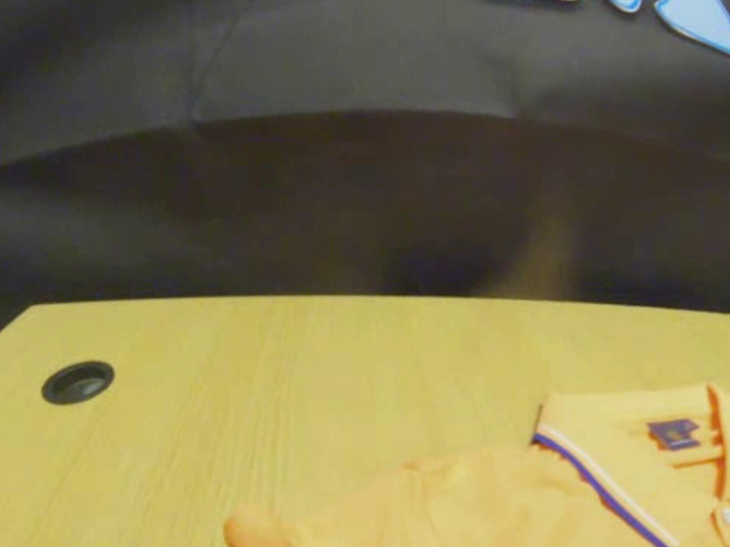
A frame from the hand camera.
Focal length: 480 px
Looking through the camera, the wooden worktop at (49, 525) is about 0.154m away.
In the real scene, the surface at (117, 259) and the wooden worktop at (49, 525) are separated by 0.329m, point to point.
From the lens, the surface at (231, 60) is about 0.379m away.
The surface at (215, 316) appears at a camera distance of 0.383m.
